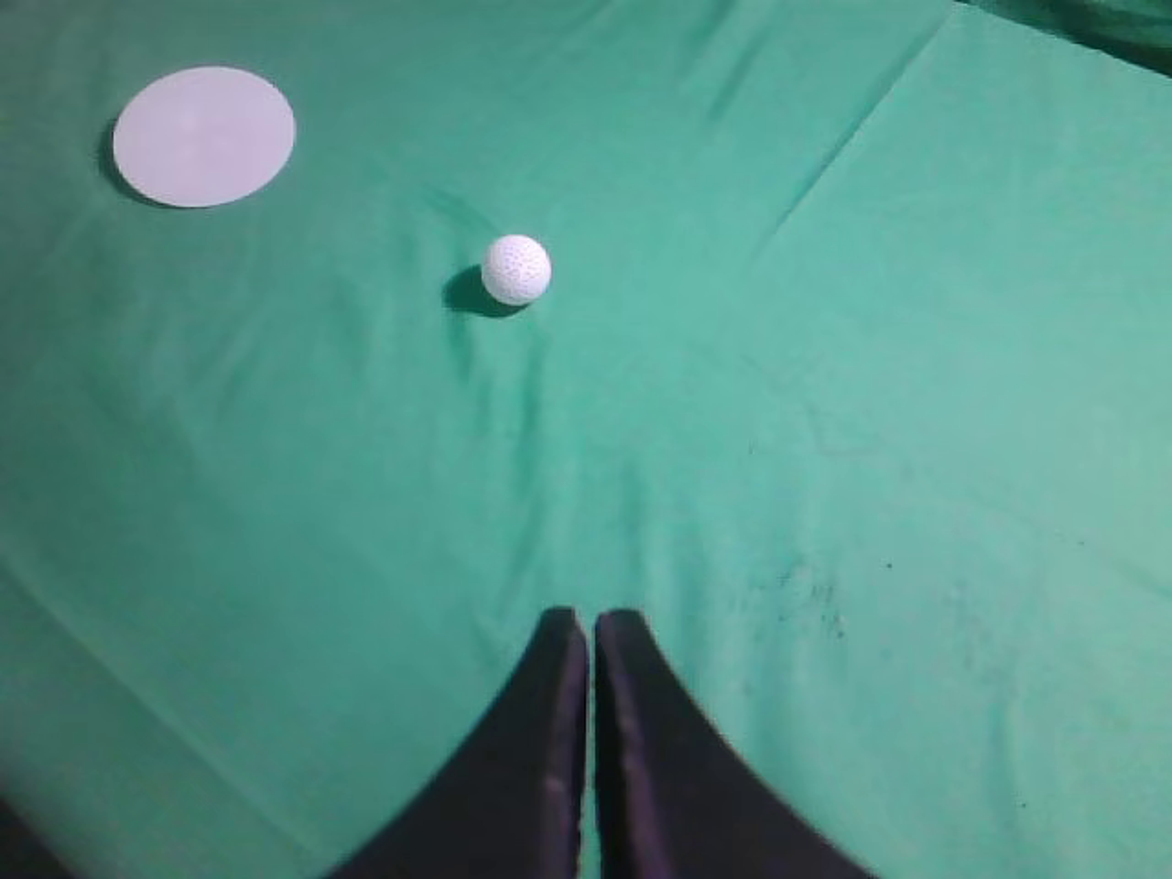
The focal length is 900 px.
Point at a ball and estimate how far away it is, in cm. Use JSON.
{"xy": [515, 270], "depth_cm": 50.9}
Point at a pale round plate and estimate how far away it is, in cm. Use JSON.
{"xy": [206, 136], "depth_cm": 62.0}
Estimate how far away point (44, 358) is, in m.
0.54
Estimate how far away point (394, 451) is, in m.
0.49
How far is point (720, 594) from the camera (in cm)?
44.0
